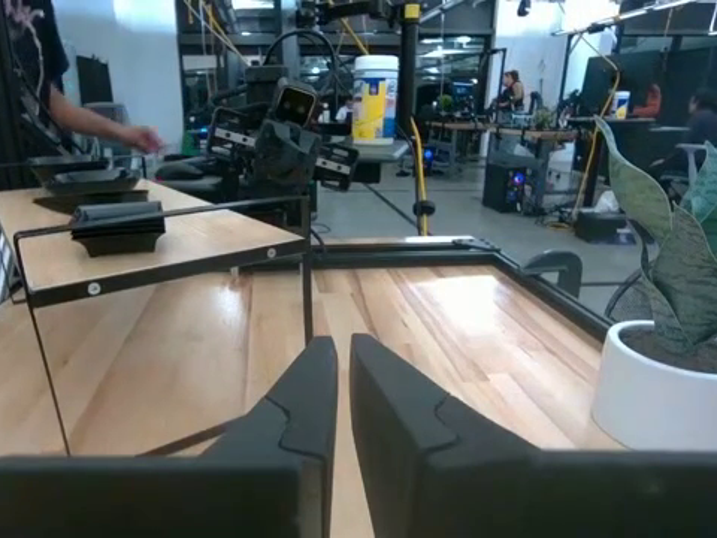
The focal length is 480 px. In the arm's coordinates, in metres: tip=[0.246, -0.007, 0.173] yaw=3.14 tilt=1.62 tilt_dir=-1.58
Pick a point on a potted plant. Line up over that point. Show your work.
Potted plant: at (681, 378)
Where the gripper would land: below the image
Error right in the image ≈ 0.256 m
Error up in the image ≈ 0.193 m
Image right, in the arm's axes = (cos(yaw), sin(yaw)) = (cos(3.14), sin(3.14)) = (-1.000, 0.002)
Image up, in the arm's axes = (-sin(yaw), cos(yaw)) = (-0.002, -1.000)
Move = error right * image right + error up * image up = 0.256 * (-1.000, 0.002) + 0.193 * (-0.002, -1.000) = (-0.256, -0.192) m
Target = tip + move = (0.246, -0.007) + (-0.256, -0.192) = (-0.010, -0.199) m
Length of the move = sqrt((-0.256)^2 + (-0.192)^2) = 0.320 m
Lined up before the move (within 0.02 m)? 0.320 >= 0.02, so no
